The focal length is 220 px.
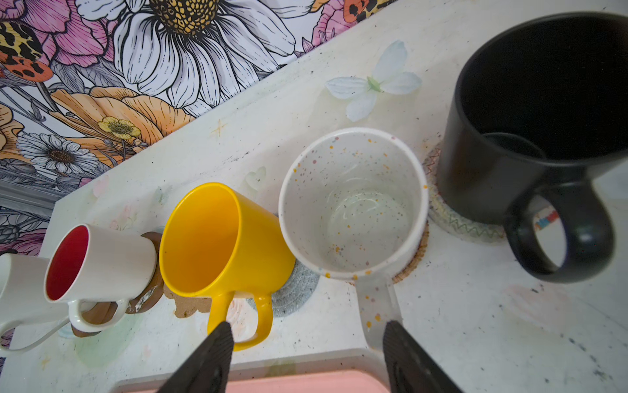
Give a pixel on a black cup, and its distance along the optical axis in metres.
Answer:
[530,136], 0.171 metres

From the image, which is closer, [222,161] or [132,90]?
[222,161]

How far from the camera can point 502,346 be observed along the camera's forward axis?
0.158 meters

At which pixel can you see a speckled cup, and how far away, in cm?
[353, 200], 22.0 cm

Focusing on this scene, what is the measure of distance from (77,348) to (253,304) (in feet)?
1.123

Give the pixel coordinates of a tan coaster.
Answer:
(414,262)

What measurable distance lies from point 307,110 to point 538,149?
23.8 cm

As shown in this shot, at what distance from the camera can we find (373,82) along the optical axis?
10.80 inches

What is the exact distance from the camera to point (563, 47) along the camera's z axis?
0.395 ft

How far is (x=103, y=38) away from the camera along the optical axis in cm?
30.8

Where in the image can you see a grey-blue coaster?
(298,292)

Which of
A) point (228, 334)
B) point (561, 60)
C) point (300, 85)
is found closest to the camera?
point (228, 334)

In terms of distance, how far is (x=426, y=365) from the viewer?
0.068 metres

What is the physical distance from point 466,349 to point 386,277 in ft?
0.338

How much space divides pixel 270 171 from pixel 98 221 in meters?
0.401

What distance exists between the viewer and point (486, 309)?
16.8 centimetres

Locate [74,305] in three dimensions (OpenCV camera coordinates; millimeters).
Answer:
(-261, 101, 245)

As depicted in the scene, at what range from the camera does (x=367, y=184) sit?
20.6 cm

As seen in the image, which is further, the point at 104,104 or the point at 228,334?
the point at 104,104

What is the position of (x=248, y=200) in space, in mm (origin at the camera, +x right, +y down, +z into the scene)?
(-48, -5, 178)

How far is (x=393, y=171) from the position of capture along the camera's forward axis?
0.156 meters
